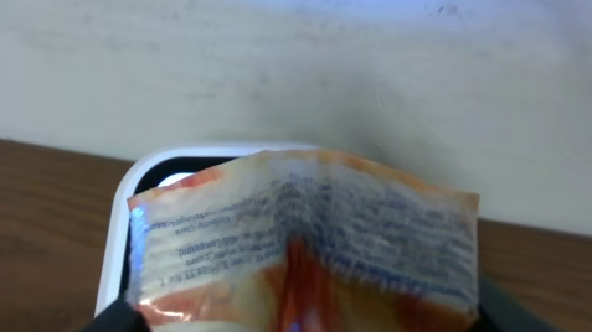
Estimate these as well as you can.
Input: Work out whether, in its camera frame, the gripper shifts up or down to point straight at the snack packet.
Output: up
